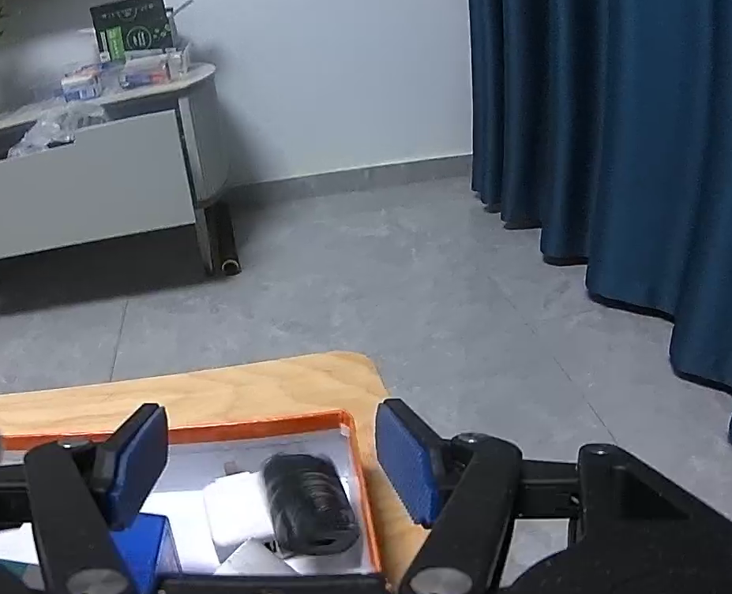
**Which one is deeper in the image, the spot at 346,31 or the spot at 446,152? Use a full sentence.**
When the spot at 446,152 and the spot at 346,31 are compared by camera distance, the farther is the spot at 446,152.

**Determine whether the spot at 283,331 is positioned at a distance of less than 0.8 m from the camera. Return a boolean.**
false

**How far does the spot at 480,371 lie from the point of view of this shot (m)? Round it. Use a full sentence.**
From the viewpoint of this photo, the spot at 480,371 is 1.0 m away.

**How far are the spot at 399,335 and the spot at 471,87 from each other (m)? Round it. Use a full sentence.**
The spot at 399,335 and the spot at 471,87 are 0.9 m apart.

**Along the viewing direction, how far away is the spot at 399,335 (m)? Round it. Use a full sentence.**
The distance between the lens and the spot at 399,335 is 1.1 m.

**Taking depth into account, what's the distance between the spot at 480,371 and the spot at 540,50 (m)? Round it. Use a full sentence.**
The direct distance between the spot at 480,371 and the spot at 540,50 works out to 0.7 m.

